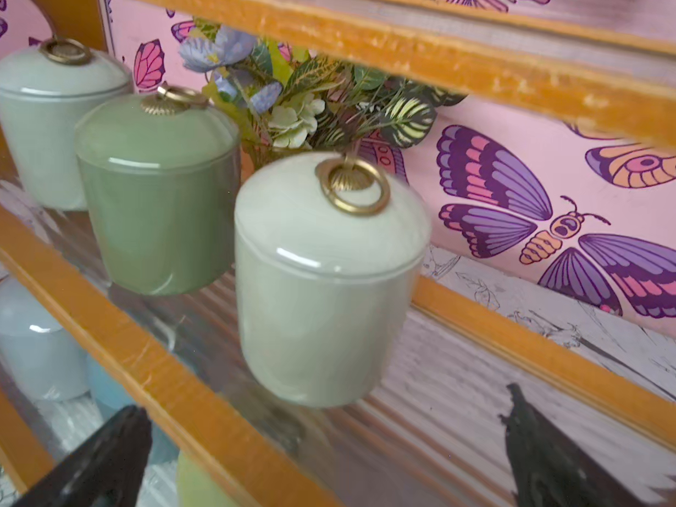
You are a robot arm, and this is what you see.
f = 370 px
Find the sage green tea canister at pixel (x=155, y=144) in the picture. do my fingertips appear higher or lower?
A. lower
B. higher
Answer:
A
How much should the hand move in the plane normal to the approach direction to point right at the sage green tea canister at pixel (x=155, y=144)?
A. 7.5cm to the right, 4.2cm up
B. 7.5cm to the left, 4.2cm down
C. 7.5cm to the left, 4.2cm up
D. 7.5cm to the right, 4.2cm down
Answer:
C
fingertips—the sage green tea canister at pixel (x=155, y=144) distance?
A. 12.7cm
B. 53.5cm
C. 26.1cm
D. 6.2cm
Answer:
A
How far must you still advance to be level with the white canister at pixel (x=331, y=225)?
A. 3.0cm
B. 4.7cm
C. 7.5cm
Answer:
B
